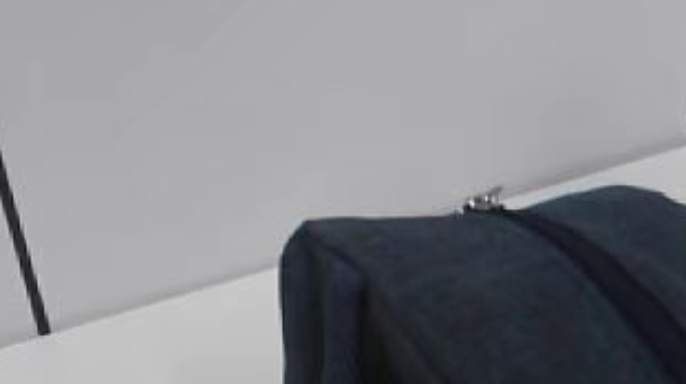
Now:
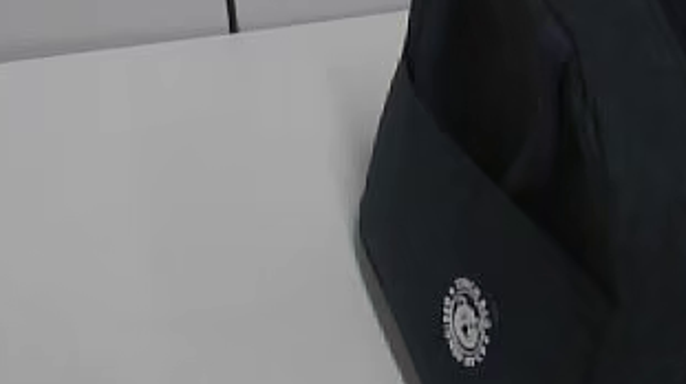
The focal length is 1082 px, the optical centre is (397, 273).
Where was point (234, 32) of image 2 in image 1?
[44, 333]
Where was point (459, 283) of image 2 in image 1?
out of view
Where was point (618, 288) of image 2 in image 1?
out of view
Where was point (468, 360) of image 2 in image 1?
out of view
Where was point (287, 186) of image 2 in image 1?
out of view
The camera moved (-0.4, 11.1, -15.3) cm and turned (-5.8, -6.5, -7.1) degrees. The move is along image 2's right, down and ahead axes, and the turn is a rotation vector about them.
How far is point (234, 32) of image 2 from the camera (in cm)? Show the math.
Same point in image 1: (44, 333)
Lens distortion: small
Corrected for the turn = (44, 333) rotated by (5.8, 6.5, 7.1) degrees = (177, 188)
Shift in y = 188 - 32 = 156 px
Pixels from centre = 188 - 273 = -85 px
Depth = (focal length * move down - pixels from centre * move ahead) / shift = (1082 * 11.1 - (-85) * (-15.3)) / 156 = (12010.2 - 1300.5) / 156 = 10709.7 / 156 = 68.7 cm
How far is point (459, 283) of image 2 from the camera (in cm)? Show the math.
Same point in image 1: out of view, so can't triangulate
Depth: about 38.8 cm
